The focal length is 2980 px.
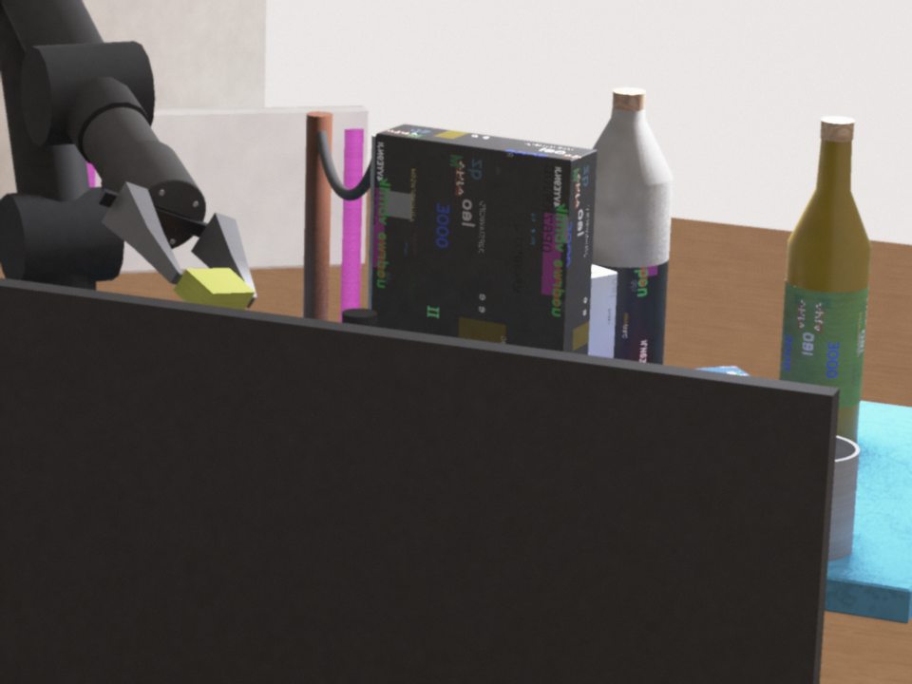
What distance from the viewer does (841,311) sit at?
106.22 inches

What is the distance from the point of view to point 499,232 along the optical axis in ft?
8.399

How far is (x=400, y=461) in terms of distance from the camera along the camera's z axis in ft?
6.885

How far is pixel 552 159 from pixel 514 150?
1.57 inches

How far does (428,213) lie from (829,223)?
1.226 feet

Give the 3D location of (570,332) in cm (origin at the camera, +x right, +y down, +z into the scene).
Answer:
(9.9, -0.9, 256.5)

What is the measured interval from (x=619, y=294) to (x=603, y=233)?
2.34 inches

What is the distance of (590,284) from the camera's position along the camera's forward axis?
258.8 cm

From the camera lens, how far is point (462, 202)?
2.570 metres

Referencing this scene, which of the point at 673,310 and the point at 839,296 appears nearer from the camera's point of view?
the point at 839,296

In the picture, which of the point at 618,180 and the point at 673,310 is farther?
the point at 673,310

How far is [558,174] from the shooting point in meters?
2.521

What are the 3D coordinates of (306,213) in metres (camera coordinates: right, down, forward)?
(-0.149, -0.128, 2.964)

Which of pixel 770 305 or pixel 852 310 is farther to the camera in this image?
pixel 770 305

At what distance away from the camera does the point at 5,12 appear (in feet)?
8.716

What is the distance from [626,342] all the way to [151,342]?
717 millimetres

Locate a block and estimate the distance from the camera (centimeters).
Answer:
(214, 288), 230.0 centimeters

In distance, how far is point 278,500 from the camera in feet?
7.025
